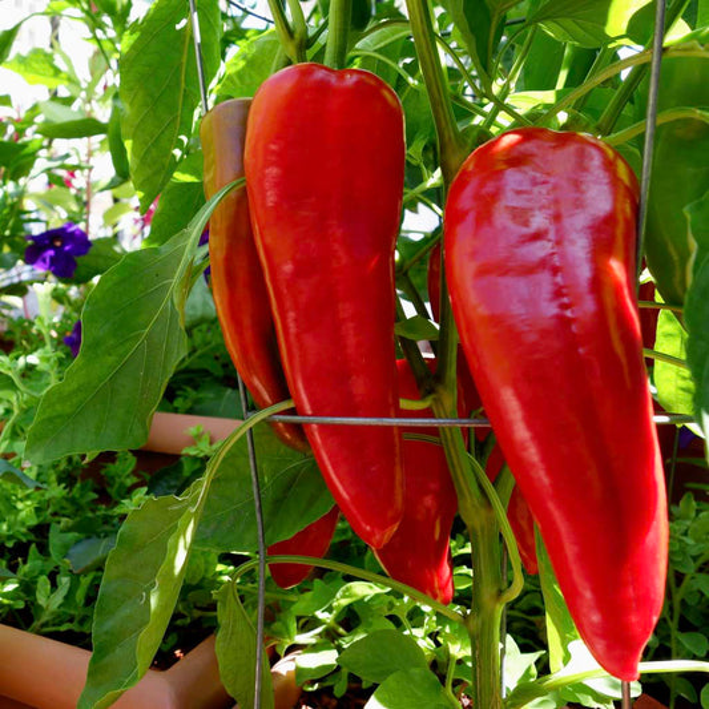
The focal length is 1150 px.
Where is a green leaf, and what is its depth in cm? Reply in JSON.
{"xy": [121, 351], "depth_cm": 38.6}
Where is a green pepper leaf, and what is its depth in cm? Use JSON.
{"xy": [277, 495], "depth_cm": 43.0}
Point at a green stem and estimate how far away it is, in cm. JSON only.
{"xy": [358, 573], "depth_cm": 40.5}
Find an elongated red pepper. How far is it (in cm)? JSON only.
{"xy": [564, 367], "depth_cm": 30.8}
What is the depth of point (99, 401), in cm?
38.7
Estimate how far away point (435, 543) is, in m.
0.413
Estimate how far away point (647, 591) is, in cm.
30.9
